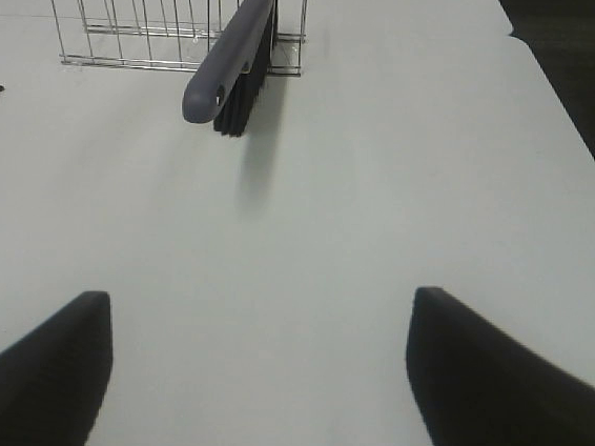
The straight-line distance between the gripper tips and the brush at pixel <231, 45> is 14.1 inches.
